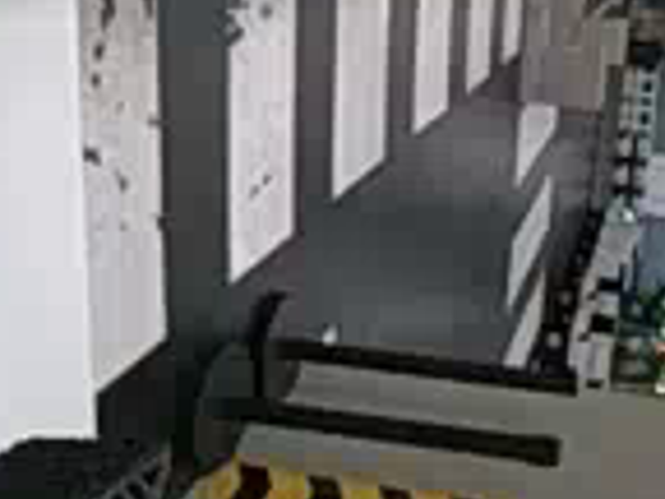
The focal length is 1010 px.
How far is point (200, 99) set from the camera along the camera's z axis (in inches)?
94.28

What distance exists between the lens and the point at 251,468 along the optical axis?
2741mm

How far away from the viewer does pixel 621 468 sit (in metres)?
2.73

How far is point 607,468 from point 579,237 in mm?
9553

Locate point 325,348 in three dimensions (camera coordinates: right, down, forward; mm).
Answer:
(-5, 284, 3013)

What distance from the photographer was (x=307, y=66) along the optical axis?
2.98 meters

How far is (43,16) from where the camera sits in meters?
0.57

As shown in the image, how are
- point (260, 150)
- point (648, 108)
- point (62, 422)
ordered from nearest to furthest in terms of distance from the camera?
point (62, 422) < point (260, 150) < point (648, 108)

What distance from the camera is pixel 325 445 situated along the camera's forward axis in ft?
9.24

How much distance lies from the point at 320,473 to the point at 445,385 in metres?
0.67

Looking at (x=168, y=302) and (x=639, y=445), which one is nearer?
(x=168, y=302)

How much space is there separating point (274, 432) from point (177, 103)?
1.00 meters

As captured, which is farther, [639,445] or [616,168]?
[616,168]

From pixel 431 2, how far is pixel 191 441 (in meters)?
2.27

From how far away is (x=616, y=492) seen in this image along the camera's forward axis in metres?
2.63

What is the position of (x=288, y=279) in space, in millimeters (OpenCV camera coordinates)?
(-115, 85, 3110)

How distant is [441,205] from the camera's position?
4839mm

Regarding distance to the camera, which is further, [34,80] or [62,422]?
[62,422]

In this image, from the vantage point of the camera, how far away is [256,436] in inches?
112.15

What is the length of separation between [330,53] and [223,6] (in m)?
0.73

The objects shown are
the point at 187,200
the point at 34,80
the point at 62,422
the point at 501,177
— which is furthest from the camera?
the point at 501,177

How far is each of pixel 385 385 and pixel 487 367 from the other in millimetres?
503

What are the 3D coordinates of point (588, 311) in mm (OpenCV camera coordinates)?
(2582, 643, 9934)
